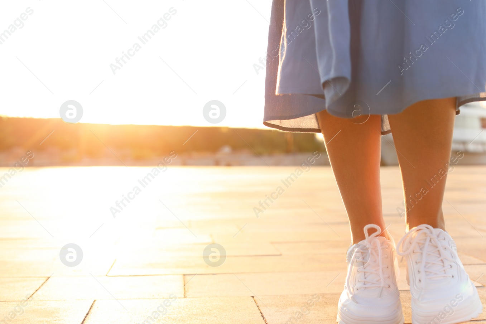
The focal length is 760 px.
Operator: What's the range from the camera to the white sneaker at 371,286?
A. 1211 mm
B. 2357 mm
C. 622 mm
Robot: A
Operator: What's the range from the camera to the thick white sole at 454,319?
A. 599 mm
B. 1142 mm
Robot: B
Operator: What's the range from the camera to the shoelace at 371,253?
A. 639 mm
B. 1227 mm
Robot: B
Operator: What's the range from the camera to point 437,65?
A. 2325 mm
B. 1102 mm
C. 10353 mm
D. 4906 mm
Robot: B
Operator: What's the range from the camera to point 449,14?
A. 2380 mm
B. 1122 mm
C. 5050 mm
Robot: B
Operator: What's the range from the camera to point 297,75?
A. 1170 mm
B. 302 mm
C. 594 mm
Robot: A
